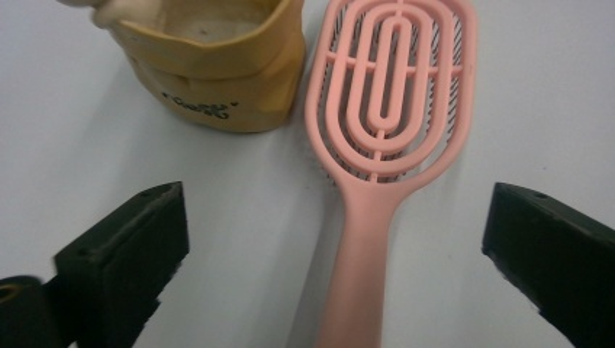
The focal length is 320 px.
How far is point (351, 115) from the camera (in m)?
0.14
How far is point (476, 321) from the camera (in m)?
0.15
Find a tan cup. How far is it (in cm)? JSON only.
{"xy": [213, 51], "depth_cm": 10.6}
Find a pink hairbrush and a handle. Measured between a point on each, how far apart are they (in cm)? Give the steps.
Pink hairbrush: at (392, 90), depth ≈ 14.9 cm
Handle: at (351, 326), depth ≈ 12.4 cm
Difference in the image plane ≈ 10.3 cm
Depth difference = 14.9 − 12.4 = 2.5 cm
Distance = √(difference in the image plane² + depth difference²) = √(10.3² + 2.5²) = 10.6 cm
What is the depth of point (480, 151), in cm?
17.2
